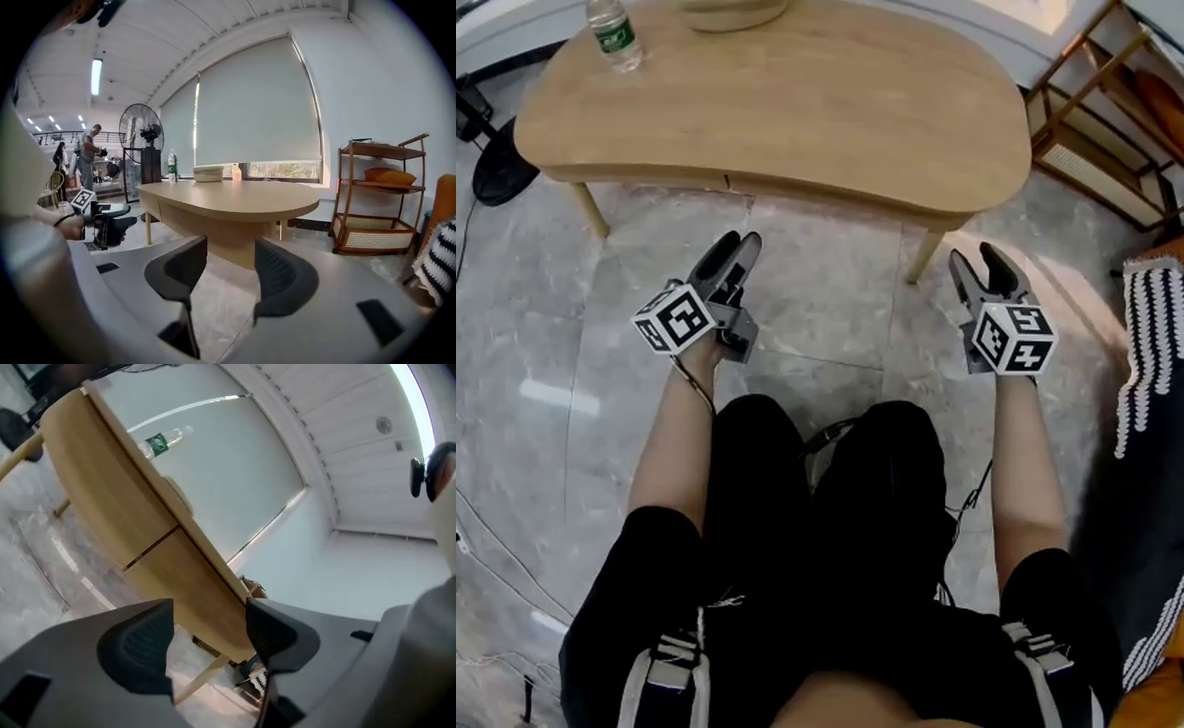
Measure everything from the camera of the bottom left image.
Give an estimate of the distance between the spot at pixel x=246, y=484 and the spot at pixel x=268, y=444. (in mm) It comes to 874mm.
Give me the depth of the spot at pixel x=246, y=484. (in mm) Close to 1536mm.
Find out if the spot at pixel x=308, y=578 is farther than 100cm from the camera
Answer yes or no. Yes.
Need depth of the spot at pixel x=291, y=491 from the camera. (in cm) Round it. Maybe 195cm.
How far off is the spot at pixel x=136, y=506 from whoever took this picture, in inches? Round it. Roughly 6in from the viewpoint.
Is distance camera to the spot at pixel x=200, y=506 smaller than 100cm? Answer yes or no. No.
